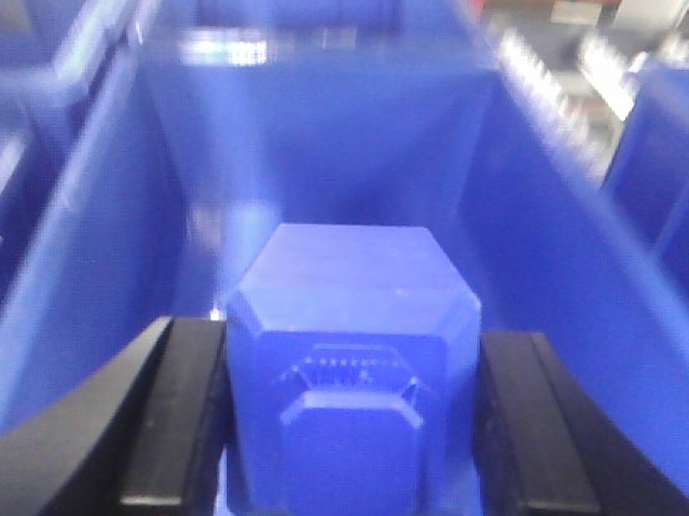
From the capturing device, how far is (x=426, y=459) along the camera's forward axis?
100 mm

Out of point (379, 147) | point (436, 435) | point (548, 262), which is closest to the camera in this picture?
point (436, 435)

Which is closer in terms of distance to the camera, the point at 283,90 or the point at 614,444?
the point at 614,444

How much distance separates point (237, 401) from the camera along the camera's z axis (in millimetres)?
100

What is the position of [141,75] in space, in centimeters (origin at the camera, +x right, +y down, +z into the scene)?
(-17.0, -15.3, 50.9)

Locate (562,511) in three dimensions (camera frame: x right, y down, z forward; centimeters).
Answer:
(2.5, 2.9, 7.3)

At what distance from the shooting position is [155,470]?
0.270 feet

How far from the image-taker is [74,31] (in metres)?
0.69

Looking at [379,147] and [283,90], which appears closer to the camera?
[283,90]

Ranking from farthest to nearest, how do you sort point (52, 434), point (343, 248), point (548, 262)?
point (548, 262) → point (343, 248) → point (52, 434)

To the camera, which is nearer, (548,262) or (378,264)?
(378,264)

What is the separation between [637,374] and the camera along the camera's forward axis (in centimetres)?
35.4

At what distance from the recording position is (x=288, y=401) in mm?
95

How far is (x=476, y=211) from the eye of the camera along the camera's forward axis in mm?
593

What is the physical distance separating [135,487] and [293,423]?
0.03 metres

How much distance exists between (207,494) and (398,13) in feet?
2.95

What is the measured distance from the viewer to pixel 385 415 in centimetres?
9.5

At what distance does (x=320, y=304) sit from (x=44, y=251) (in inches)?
11.18

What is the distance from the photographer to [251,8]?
2.945ft

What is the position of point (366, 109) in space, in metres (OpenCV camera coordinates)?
(0.021, -0.137, 0.563)

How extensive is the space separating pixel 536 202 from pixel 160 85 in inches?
12.91

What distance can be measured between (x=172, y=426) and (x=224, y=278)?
471mm

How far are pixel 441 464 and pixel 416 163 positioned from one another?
526 millimetres
